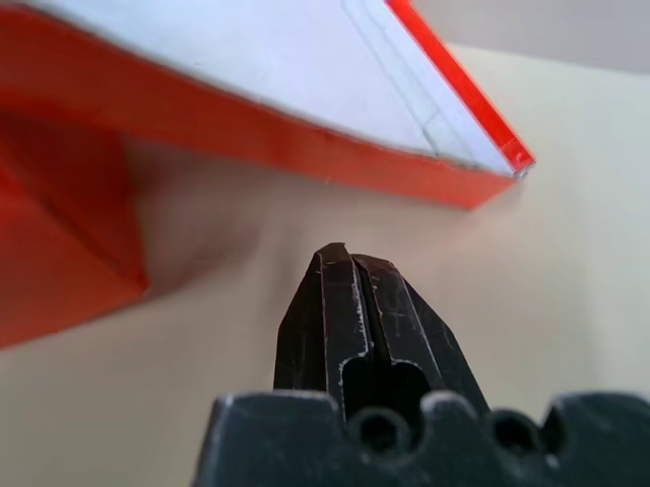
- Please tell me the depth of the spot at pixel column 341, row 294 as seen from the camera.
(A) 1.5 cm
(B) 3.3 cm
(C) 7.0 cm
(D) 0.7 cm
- (C)
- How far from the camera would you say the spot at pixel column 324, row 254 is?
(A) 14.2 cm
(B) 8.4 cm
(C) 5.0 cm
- (B)
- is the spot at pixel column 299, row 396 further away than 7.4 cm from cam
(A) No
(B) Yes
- (A)
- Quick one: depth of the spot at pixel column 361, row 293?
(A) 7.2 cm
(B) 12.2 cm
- (A)
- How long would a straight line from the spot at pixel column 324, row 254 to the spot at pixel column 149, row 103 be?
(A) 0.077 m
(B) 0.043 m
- (B)
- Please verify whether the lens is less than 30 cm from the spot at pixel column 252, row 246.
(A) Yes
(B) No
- (A)
